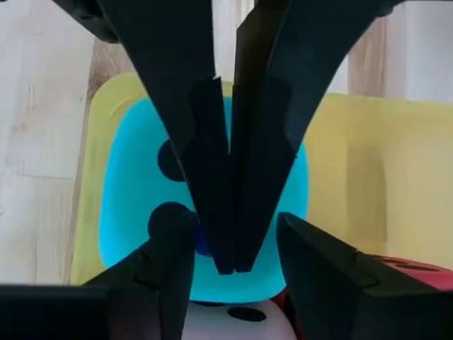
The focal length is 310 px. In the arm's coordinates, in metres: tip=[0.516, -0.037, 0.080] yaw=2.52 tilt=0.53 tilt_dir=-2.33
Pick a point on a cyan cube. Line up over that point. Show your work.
Cyan cube: at (142, 197)
Where the gripper would land: (238, 222)
Error right in the image ≈ -0.035 m
Error up in the image ≈ 0.009 m
Image right, in the arm's axes = (cos(yaw), sin(yaw)) = (cos(2.52), sin(2.52)) = (-0.813, 0.582)
Image up, in the arm's axes = (-sin(yaw), cos(yaw)) = (-0.582, -0.813)
Move = error right × image right + error up × image up = -0.035 × (-0.813, 0.582) + 0.009 × (-0.582, -0.813) = (0.023, -0.028) m
Target = tip + move = (0.516, -0.037) + (0.023, -0.028) = (0.539, -0.065) m
Length of the move = √(0.023² + (-0.028)²) = 0.036 m
Already lined up (within 0.02 m)? 0.036 ≥ 0.02, so no
